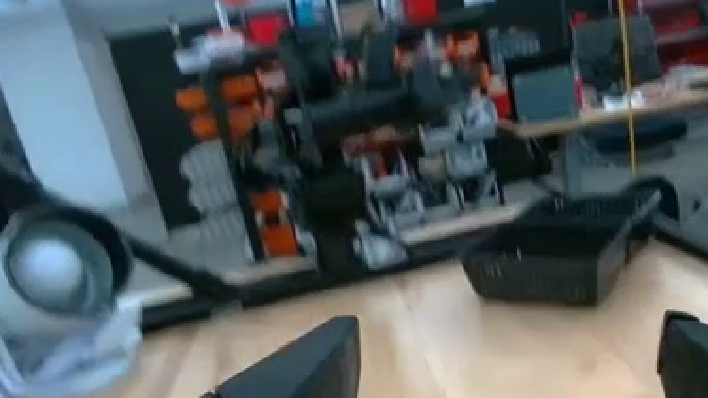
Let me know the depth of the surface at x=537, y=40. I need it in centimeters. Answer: roughly 490.3 cm
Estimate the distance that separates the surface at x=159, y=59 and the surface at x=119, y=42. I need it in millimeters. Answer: roughly 284 mm
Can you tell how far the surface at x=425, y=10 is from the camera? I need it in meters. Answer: roughly 2.304 m
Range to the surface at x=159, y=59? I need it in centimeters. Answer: roughly 466.7 cm
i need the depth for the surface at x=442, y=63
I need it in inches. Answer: roughly 25.7 in
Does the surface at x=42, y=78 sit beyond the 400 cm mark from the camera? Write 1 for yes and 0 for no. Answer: 1
